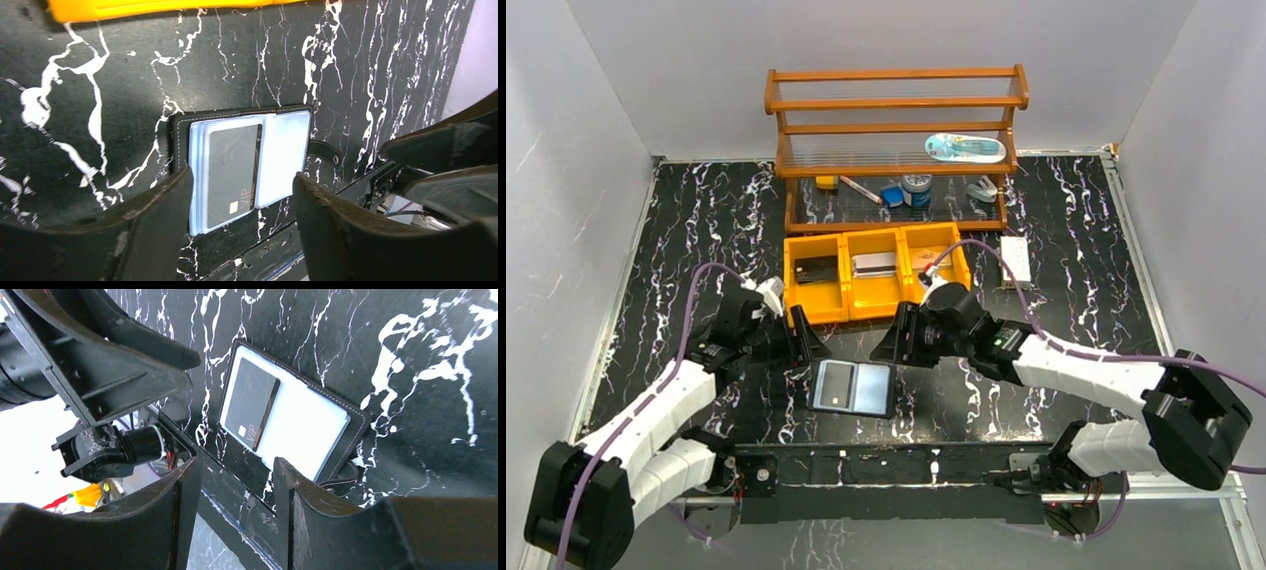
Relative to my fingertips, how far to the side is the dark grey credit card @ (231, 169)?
Left: 0.8 cm.
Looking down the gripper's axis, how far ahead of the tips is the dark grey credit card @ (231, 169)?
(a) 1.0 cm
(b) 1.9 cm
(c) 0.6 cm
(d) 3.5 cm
d
